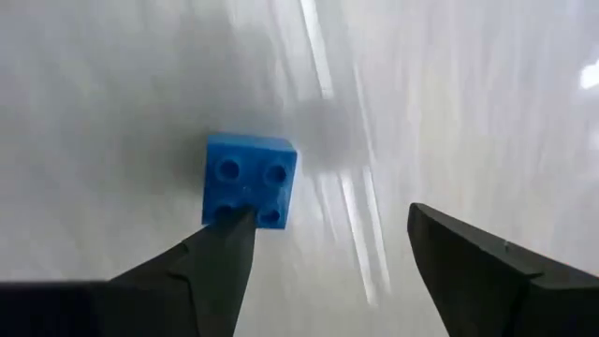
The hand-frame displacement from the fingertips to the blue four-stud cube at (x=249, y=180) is 28 mm left, 14 mm up and 4 mm forward.
